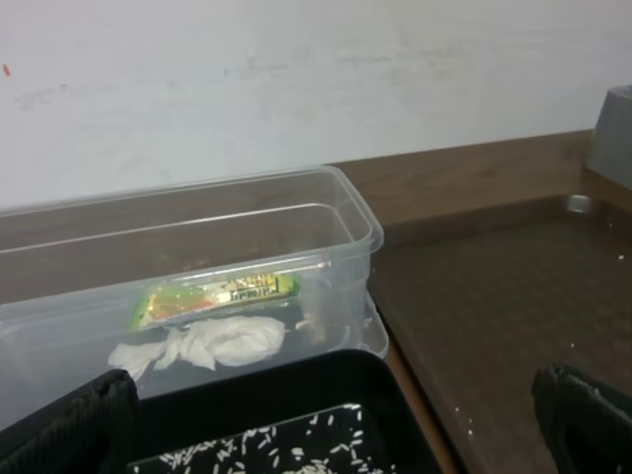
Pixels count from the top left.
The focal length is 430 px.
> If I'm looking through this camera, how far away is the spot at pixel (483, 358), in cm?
29.7 cm
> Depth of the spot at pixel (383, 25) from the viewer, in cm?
54.5 cm
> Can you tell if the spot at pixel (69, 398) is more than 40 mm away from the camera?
Yep
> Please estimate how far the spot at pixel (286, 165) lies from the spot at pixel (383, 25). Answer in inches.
8.8 in
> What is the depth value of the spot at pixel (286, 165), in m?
0.612 m
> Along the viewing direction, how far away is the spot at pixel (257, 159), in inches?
23.6 in
